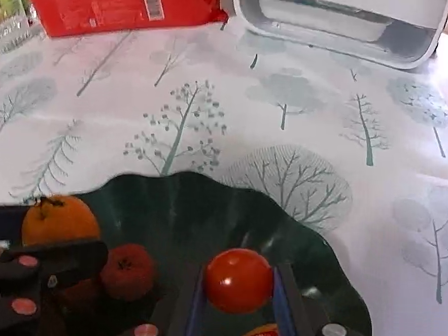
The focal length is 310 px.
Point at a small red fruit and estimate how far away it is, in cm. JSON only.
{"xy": [128, 272], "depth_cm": 15.6}
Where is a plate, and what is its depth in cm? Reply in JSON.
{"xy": [217, 208], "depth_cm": 19.3}
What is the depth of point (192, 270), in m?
0.11
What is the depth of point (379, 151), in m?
0.25
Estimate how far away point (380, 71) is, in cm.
31.7
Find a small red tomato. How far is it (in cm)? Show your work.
Pixel: (238, 280)
Edge pixels: (238, 248), (238, 314)
Size in pixels = 314 - 248 = 66 px
True size ≈ 2.6 cm
Distance from the camera = focal length * true size / size in pixels = 310 * 2.6 / 66 = 12.2 cm
